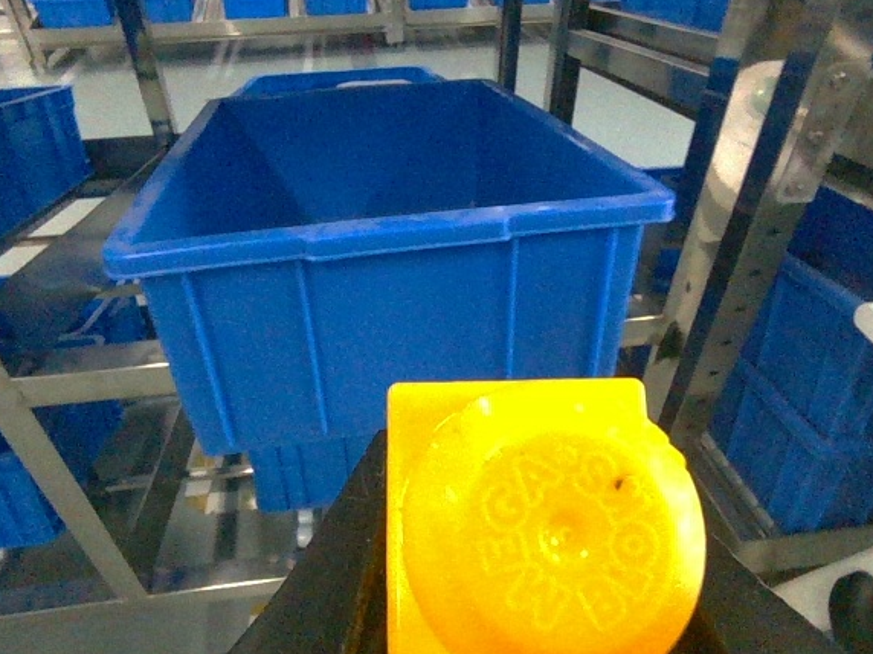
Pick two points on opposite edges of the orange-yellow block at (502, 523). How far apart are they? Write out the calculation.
Physical span ≈ 3.4 cm
Endpoints: (386, 523), (704, 523)
Apparent span = 704 − 386 = 318 px
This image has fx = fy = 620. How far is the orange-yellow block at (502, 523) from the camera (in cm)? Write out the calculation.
Distance from the camera = focal length × physical span ÷ apparent span = 620 × 3.4 ÷ 318 = 6.6 cm
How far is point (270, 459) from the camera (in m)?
0.881
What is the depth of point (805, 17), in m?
0.498
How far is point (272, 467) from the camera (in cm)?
89.0
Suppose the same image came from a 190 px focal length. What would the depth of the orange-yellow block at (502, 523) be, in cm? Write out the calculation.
Distance from the camera = focal length × physical span ÷ apparent span = 190 × 3.4 ÷ 318 = 2.0 cm
